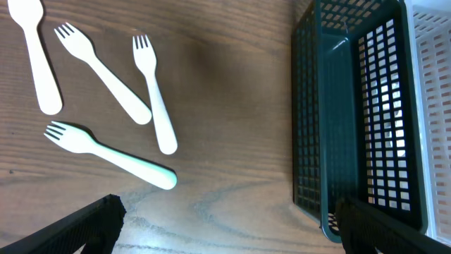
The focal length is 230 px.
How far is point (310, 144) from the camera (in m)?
0.27
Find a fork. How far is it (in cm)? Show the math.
Pixel: (69, 137)
Opposite edges: (46, 128), (176, 180)
Size in pixels = √((176 - 46)² + (180 - 128)²) = 140 px
Actual size ≈ 15.7 cm
Distance = focal length · actual size / size in pixels = 230 · 15.7 / 140 = 25.8 cm
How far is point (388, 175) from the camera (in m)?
0.28
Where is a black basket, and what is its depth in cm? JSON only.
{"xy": [357, 155], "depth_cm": 33.0}
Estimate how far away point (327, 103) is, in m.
0.34
